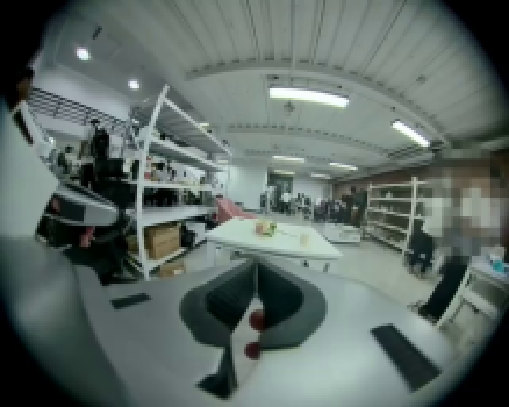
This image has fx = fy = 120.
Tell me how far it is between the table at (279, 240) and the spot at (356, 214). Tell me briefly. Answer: Looks like 4.47 m.
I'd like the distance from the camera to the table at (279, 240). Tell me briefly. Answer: I'd estimate 0.74 m.
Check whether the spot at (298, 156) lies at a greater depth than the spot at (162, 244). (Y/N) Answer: Y.
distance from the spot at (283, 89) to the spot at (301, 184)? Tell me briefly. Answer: Estimated: 4.17 m.
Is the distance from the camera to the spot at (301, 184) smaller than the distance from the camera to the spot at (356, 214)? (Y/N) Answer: N.
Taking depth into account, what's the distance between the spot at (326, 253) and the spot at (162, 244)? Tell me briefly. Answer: I'd say 1.58 m.
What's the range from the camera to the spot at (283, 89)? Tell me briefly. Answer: Depth: 1.34 m.
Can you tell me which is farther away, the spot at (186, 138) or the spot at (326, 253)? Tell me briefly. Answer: Probably the spot at (186, 138).
